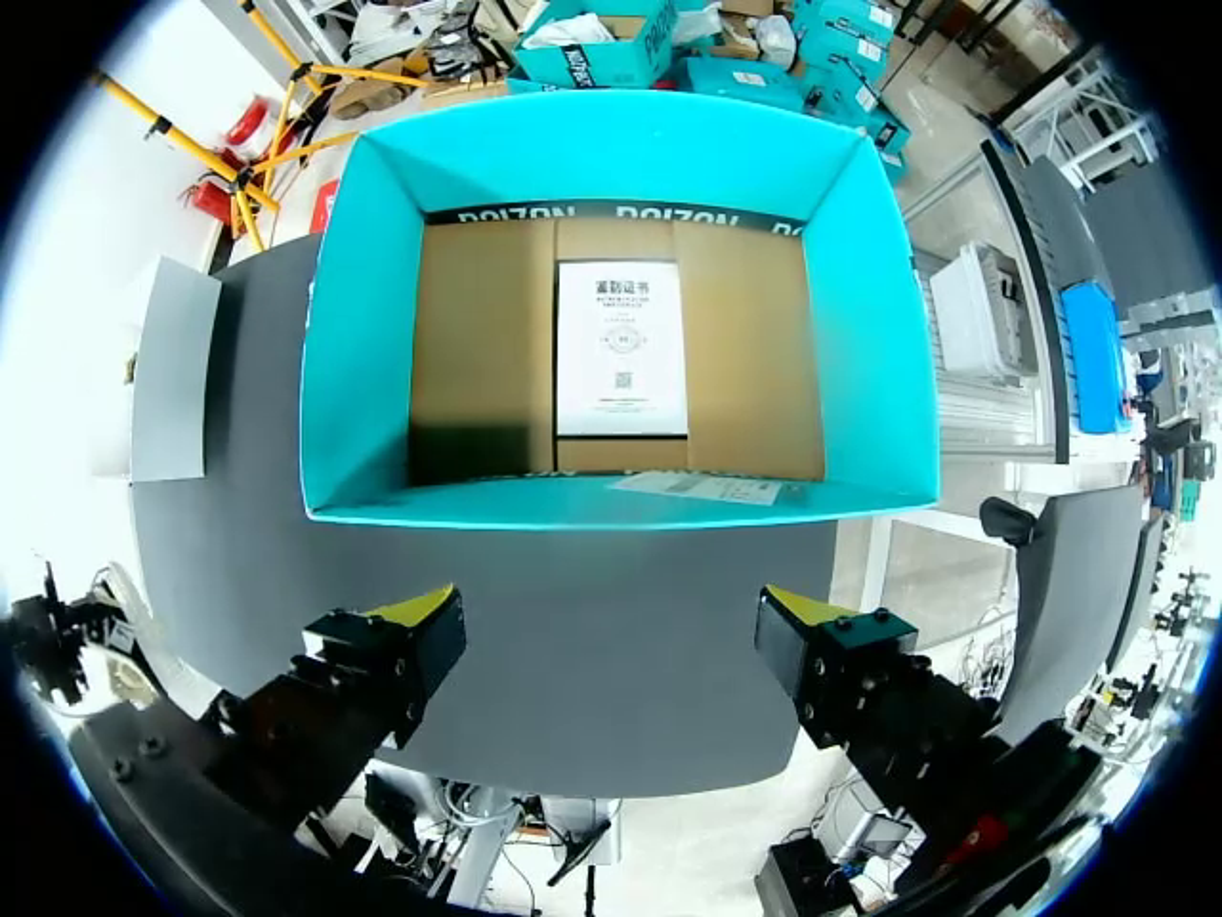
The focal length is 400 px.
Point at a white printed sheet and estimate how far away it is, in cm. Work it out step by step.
Pixel: (621, 344)
Opposite edges: (556, 349), (682, 349)
Size in the image = 682 − 556 = 126 px
True size ≈ 11.2 cm
Distance = focal length × true size / size in the image = 400 × 11.2 / 126 = 35.6 cm
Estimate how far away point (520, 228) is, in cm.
34.2
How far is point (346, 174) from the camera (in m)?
0.18
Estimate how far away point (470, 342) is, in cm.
34.4
